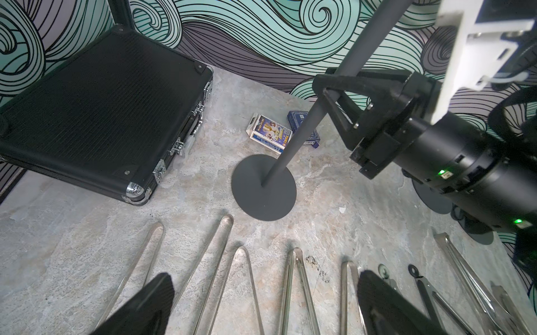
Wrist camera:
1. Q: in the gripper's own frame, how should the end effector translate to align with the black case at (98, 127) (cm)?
I'd say 26.0 cm to the left and 1.3 cm up.
